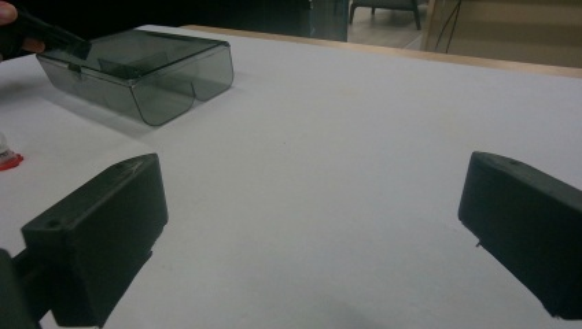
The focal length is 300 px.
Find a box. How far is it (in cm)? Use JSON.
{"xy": [157, 85], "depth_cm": 26.6}
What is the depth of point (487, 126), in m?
0.244
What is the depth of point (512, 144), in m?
0.221
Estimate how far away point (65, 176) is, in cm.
22.7
